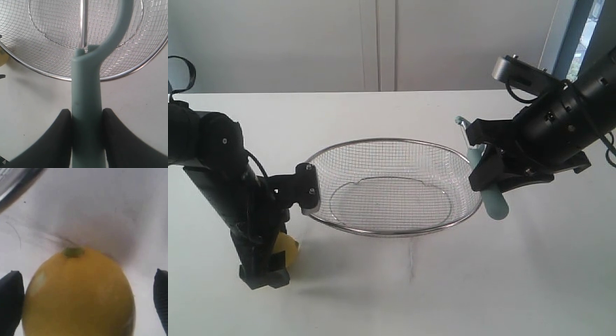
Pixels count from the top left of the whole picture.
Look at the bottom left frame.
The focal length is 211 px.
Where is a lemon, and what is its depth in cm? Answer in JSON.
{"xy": [79, 295], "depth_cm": 9.3}
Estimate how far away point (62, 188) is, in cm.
13.1
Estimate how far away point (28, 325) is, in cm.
9.8
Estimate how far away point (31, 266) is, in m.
0.14
